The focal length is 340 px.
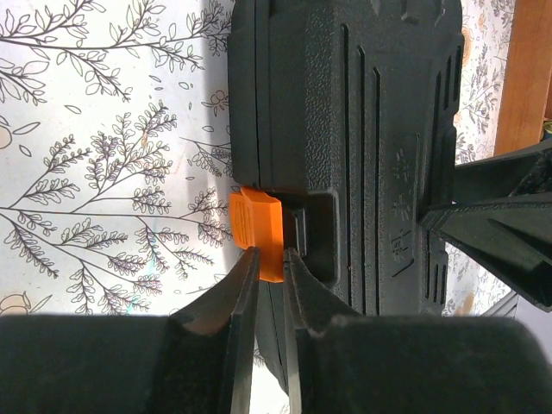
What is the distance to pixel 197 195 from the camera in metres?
0.17

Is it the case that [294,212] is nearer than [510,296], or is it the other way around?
[294,212]

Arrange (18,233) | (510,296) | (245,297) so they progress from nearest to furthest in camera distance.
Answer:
1. (245,297)
2. (18,233)
3. (510,296)

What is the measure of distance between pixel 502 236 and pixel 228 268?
0.509 ft

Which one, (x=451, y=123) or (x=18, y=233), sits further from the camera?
(x=451, y=123)

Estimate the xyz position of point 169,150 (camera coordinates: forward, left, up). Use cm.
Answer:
(16.1, 5.2, 2.9)

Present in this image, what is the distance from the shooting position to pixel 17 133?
0.12 metres

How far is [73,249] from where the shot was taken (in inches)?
5.56

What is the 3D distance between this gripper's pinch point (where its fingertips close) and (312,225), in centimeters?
2.3

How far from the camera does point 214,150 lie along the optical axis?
17.7 centimetres

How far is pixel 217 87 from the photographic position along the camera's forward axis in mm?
172

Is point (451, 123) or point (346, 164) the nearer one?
point (346, 164)

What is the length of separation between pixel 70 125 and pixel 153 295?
3.43 inches

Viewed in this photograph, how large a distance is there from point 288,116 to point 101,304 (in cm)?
11.9

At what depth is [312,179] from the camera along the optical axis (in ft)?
0.45

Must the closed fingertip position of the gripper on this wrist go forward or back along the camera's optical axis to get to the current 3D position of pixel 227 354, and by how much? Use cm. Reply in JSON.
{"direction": "back", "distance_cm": 9.8}

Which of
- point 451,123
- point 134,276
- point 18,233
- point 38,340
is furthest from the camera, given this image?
point 451,123

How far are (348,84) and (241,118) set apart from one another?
52 mm

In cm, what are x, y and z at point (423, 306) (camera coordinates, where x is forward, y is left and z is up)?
(22.4, -9.8, -6.4)

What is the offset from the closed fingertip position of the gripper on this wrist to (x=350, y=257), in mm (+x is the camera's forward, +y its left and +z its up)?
(10, -38, -3)

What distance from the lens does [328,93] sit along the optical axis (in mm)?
131

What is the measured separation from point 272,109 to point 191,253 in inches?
3.42

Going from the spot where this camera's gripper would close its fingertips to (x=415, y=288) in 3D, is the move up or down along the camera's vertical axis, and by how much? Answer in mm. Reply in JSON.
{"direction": "down", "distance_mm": 30}

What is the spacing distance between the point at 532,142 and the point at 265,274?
45.1cm

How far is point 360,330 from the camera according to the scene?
3.3cm

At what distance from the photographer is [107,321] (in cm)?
3.4

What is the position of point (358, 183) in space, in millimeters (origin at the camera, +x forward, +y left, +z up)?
(154, -37, 13)
